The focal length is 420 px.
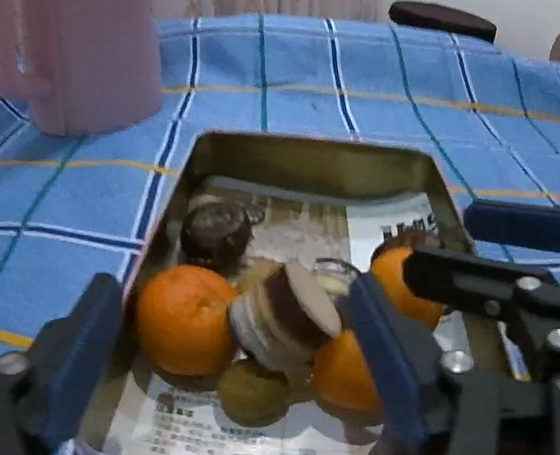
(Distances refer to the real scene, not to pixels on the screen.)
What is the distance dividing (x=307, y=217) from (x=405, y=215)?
2.55 inches

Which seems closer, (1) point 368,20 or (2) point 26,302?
(2) point 26,302

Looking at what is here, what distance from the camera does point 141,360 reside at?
0.17 m

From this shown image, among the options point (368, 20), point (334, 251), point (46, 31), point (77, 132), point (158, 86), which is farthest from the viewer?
point (368, 20)

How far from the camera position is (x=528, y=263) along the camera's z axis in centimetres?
24.2

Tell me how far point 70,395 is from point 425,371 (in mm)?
73

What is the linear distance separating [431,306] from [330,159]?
4.84 inches

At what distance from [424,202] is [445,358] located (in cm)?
19.0

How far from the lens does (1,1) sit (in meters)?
0.20

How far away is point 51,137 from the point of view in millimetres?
317

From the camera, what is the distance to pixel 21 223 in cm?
22.9

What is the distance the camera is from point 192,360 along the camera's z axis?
0.15 meters

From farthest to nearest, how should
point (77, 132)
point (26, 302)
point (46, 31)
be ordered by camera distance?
point (77, 132), point (46, 31), point (26, 302)

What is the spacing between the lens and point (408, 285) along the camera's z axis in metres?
0.14

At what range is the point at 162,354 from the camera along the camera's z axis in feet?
0.50

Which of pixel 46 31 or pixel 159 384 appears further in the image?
pixel 46 31

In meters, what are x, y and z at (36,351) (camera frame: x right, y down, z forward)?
(-0.051, 0.028, 0.075)

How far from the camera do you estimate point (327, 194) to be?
0.898 feet

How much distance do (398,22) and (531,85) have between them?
5.674 feet

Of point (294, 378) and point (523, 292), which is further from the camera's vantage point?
point (294, 378)

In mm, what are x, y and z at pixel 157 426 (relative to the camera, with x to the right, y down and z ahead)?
(-47, 82, 150)

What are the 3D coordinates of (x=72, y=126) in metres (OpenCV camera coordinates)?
(-0.178, -0.084, 0.317)
